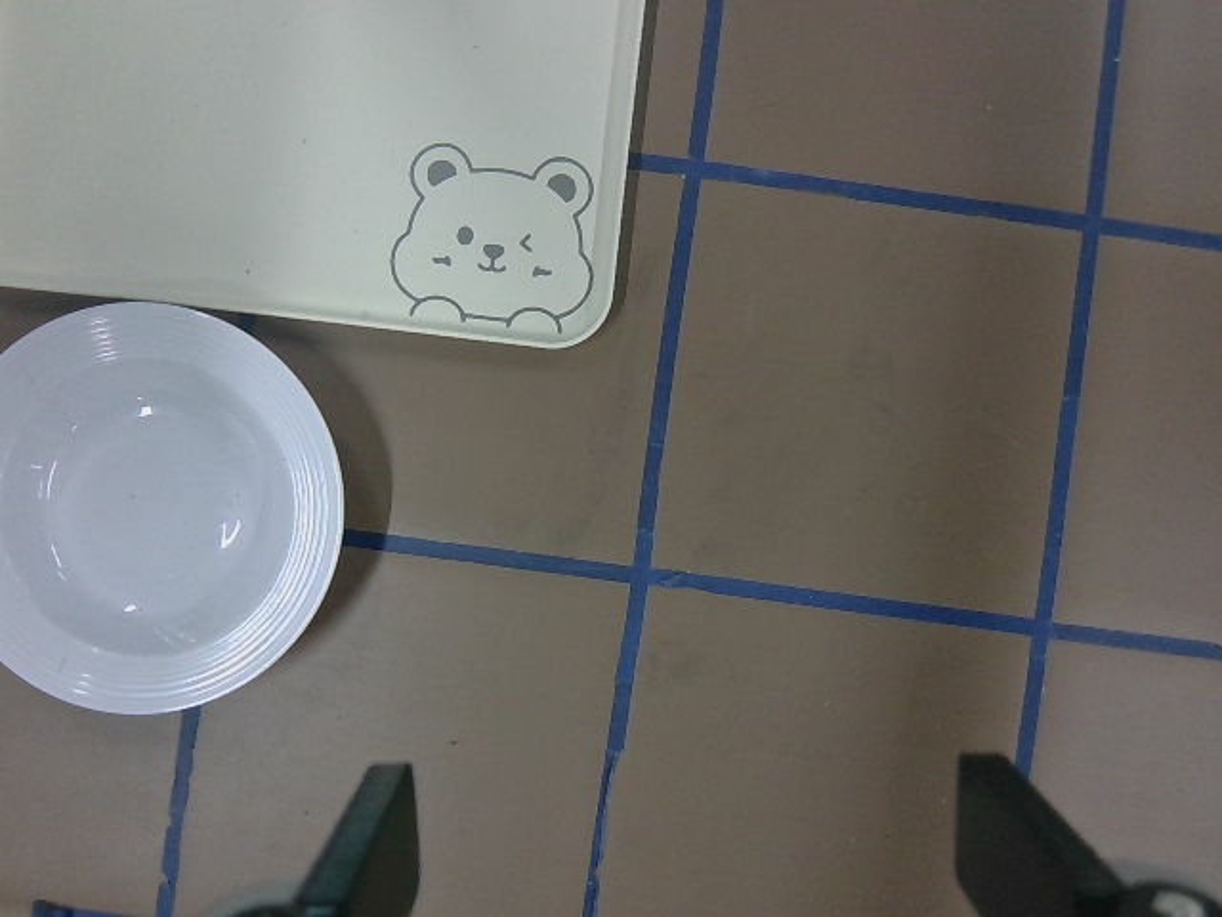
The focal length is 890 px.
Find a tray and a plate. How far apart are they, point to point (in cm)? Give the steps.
Tray: at (230, 155), depth ≈ 50.8 cm
Plate: at (144, 505), depth ≈ 50.6 cm
Gap across the image ≈ 20.6 cm
Depth gap = 50.8 - 50.6 = 0.2 cm
Straight-line distance = √(gap across the image² + depth gap²) = √(20.6² + 0.2²) = 20.6 cm
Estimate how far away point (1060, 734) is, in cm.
52.1
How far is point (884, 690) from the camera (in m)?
0.520
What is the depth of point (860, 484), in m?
0.518
